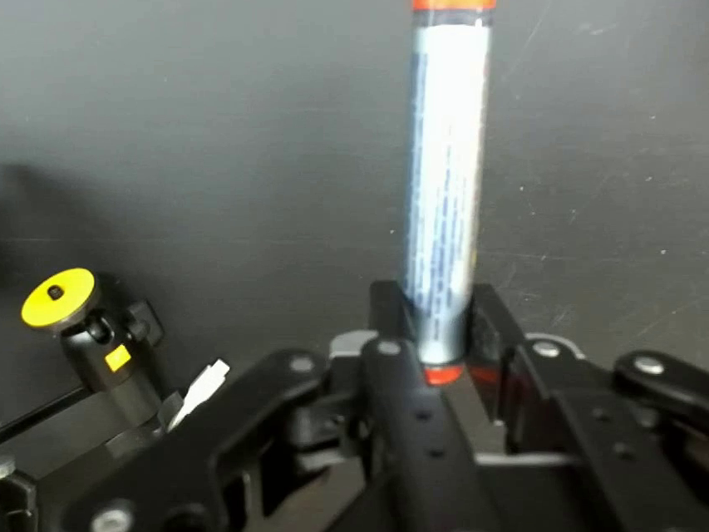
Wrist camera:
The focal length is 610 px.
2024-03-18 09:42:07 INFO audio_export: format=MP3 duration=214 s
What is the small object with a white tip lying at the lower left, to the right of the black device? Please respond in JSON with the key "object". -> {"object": "cable connector"}
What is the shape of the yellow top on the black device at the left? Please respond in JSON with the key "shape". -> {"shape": "round"}
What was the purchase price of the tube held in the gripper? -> The photo cannot show that.
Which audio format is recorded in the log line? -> The recorded audio format is MP3.
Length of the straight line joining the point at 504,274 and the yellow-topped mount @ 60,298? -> 0.212 meters
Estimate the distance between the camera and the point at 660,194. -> 0.303 meters
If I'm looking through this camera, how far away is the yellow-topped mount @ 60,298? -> 0.264 meters
